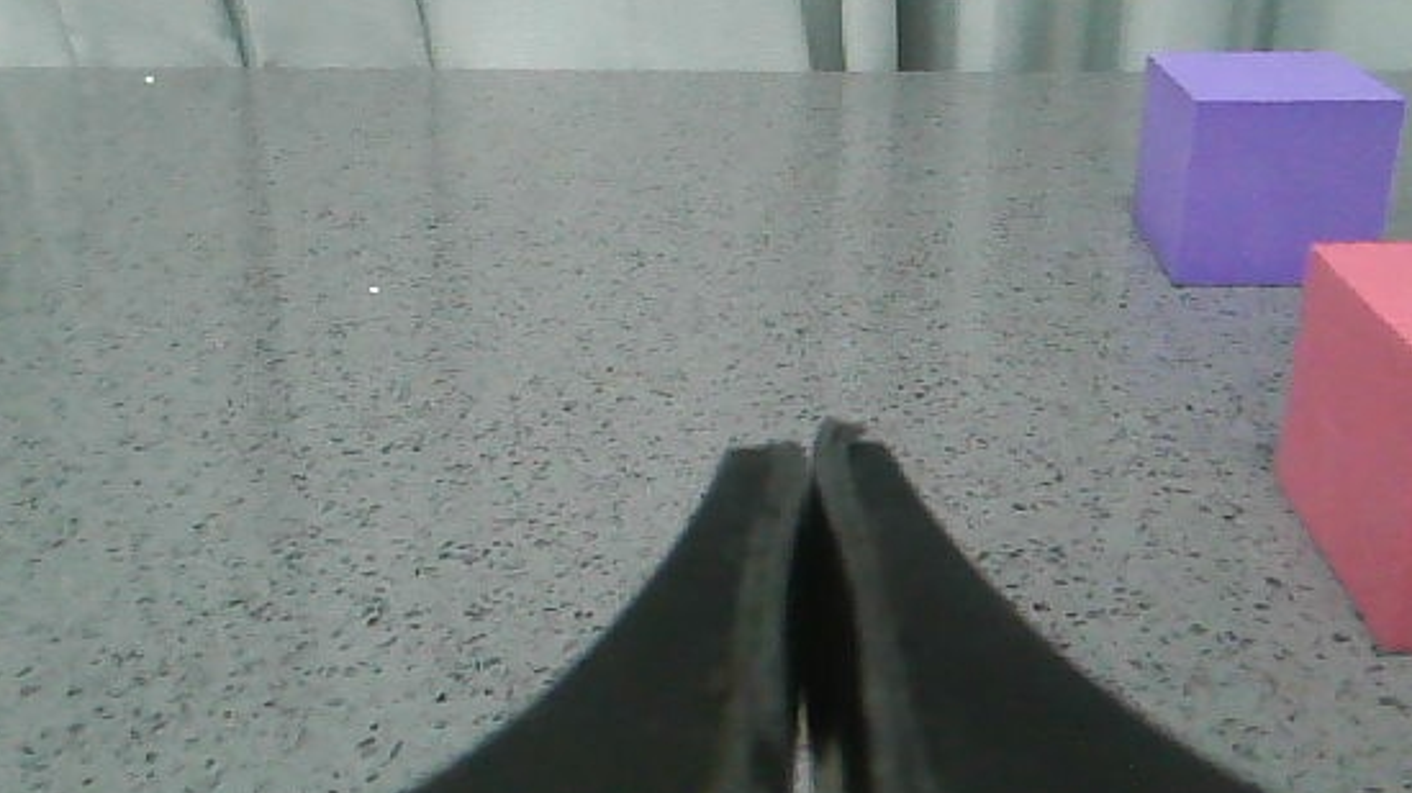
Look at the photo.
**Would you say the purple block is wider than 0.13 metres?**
No.

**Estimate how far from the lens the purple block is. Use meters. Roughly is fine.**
0.38 metres.

